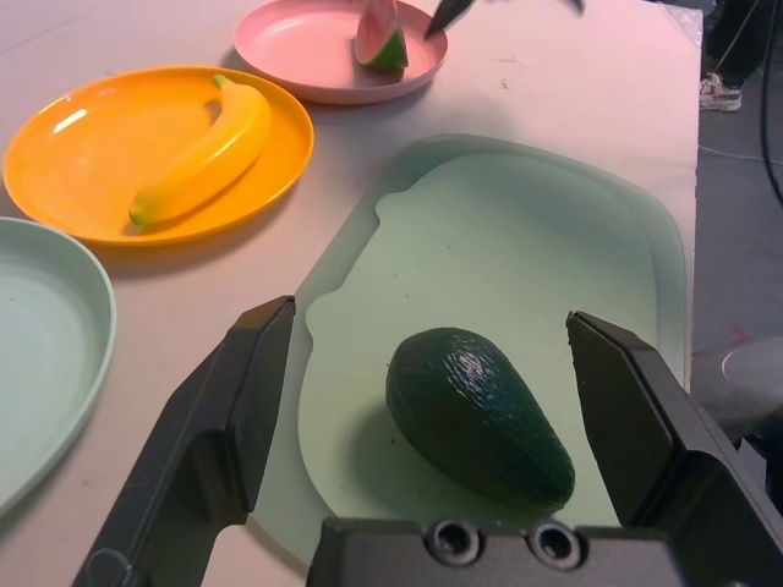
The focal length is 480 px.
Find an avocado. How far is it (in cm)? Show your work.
Position in the image: (460, 402)
Opposite edges: (415, 336), (529, 506)
Apparent size = √((529 - 415)² + (506 - 336)²) = 205 px
Actual size ≈ 7.5 cm
Distance from the camera = focal length · actual size / apparent size = 480 · 7.5 / 205 = 17.6 cm
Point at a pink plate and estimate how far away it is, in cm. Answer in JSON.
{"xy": [297, 42], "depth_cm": 44.8}
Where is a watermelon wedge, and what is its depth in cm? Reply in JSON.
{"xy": [379, 45], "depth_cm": 39.5}
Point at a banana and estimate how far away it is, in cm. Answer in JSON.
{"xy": [213, 162], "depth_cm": 29.9}
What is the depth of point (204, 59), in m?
0.418
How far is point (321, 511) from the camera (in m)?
0.192
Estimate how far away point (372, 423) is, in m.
0.216
